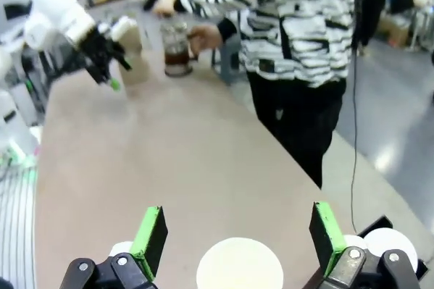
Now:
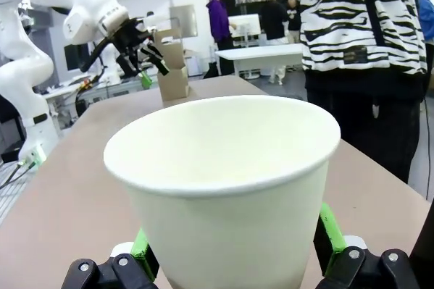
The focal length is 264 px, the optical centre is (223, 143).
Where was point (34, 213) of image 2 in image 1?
[60, 239]
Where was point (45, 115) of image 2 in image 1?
[14, 112]
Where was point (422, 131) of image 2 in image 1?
[364, 76]
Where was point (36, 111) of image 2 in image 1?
[5, 109]
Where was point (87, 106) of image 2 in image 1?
[35, 65]
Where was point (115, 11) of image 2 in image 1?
[80, 21]
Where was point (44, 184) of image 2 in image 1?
[52, 205]
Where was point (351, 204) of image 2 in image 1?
[288, 217]
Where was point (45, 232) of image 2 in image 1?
[81, 256]
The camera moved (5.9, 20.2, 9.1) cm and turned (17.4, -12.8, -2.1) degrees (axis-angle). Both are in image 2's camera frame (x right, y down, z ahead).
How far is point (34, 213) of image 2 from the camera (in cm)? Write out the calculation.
Same point in image 1: (60, 239)
Lens distortion: too large to triangulate
Depth by eye ≈ 33.1 cm
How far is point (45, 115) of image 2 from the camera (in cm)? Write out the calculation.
Same point in image 1: (14, 112)
Lens distortion: too large to triangulate
Depth by eye ≈ 75.6 cm
